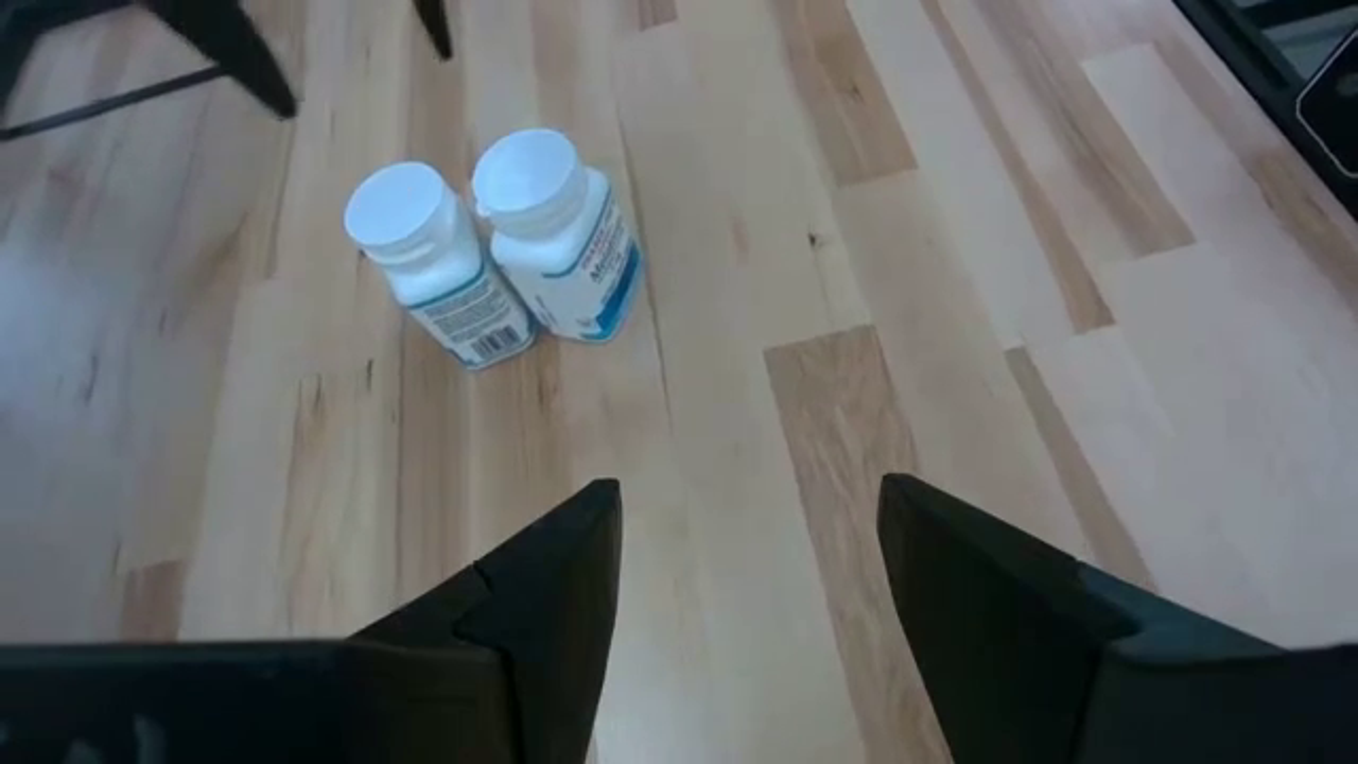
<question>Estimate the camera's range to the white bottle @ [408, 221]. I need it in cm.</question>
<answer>About 24.3 cm.</answer>
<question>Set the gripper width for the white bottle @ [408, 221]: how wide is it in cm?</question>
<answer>Maybe 3.9 cm.</answer>
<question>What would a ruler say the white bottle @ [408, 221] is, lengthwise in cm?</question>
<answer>Around 8.9 cm long.</answer>
